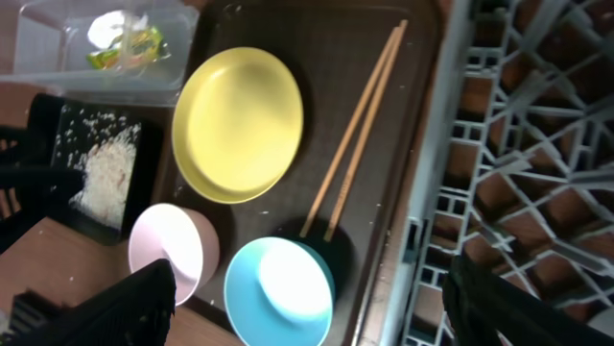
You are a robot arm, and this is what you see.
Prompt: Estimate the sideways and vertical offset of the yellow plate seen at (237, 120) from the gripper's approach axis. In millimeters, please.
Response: left 85 and down 32

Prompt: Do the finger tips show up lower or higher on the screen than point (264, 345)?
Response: higher

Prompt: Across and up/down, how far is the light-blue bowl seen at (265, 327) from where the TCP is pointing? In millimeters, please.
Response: left 43 and down 218

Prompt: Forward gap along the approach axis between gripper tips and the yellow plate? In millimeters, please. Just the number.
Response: 304

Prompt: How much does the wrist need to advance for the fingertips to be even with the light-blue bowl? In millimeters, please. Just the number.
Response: 161

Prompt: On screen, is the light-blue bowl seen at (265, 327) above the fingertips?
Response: no

